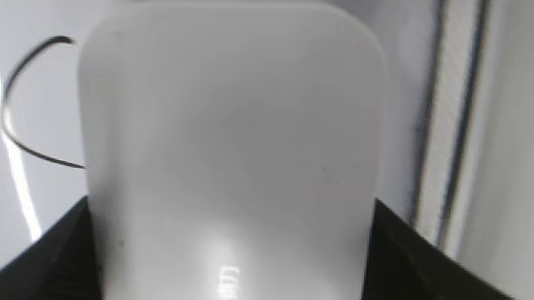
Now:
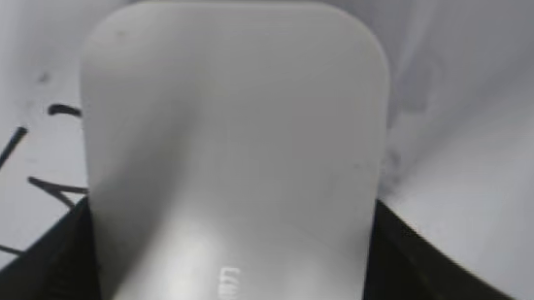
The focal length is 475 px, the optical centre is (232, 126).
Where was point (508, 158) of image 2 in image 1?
out of view
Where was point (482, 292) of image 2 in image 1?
on the gripper
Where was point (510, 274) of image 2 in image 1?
out of view
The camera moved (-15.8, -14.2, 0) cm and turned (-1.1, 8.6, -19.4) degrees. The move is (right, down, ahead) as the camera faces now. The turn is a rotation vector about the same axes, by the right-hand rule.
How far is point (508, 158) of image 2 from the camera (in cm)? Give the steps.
In image 1: out of view, so can't triangulate
Estimated depth ≈ 13.6 cm
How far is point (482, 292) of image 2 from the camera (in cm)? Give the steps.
In image 1: it moves with the camera, so can't triangulate
Estimated depth ≈ 7.6 cm
